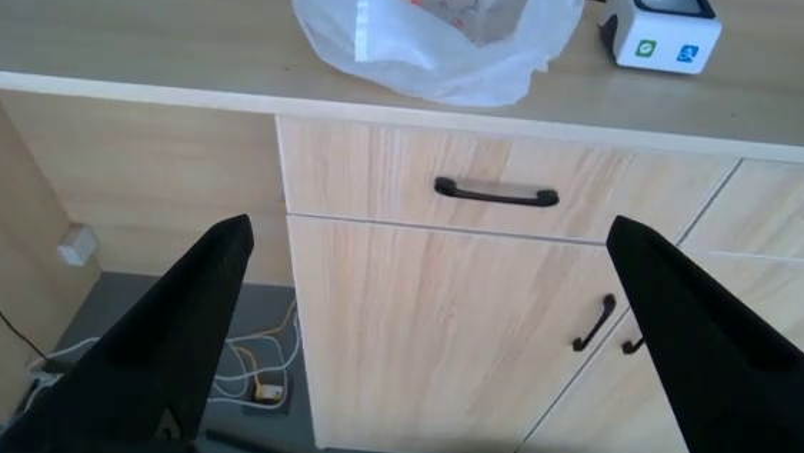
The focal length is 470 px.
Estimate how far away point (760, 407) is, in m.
0.076
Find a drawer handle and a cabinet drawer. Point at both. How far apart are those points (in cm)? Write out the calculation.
Drawer handle: pixel (446, 185), depth ~ 48.4 cm
Cabinet drawer: pixel (446, 313), depth ~ 66.7 cm
Offset in the image plane ~ 15.7 cm
Depth offset = 66.7 - 48.4 = 18.3 cm
Straight-line distance = sqrt(offset in the image plane**2 + depth offset**2) = sqrt(15.7**2 + 18.3**2) = 24.1 cm
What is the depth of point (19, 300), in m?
1.120
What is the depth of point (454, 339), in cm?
71.4
